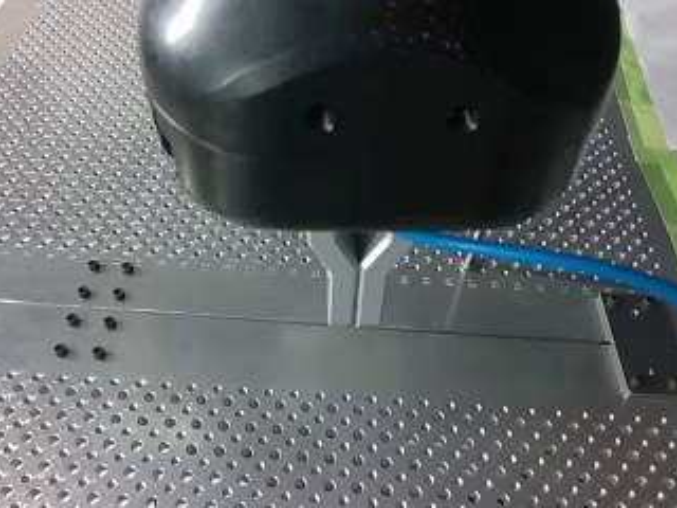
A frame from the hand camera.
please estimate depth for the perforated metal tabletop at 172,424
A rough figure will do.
19 inches
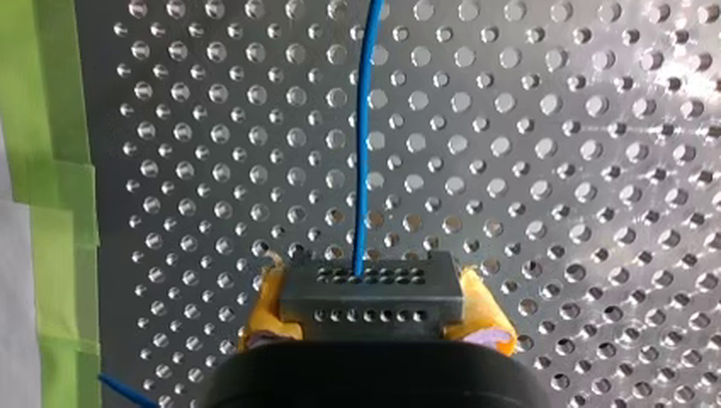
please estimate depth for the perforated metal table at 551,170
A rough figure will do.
10 inches
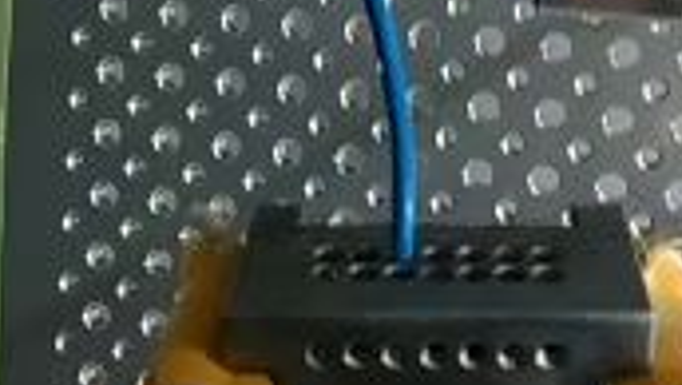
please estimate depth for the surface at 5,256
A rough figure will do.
16 inches
